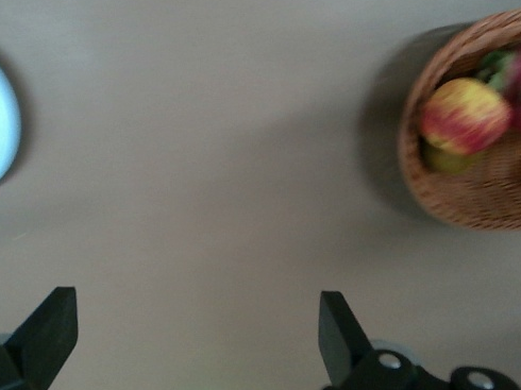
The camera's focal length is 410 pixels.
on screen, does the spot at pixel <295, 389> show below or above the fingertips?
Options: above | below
below
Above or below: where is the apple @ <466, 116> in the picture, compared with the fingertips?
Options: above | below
above
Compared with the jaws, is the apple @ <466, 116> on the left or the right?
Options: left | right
right
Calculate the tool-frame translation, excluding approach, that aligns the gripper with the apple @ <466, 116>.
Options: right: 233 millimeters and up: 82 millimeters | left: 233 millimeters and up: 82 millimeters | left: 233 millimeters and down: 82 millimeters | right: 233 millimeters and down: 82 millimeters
right: 233 millimeters and up: 82 millimeters
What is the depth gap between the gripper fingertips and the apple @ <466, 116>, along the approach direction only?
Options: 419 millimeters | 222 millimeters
222 millimeters
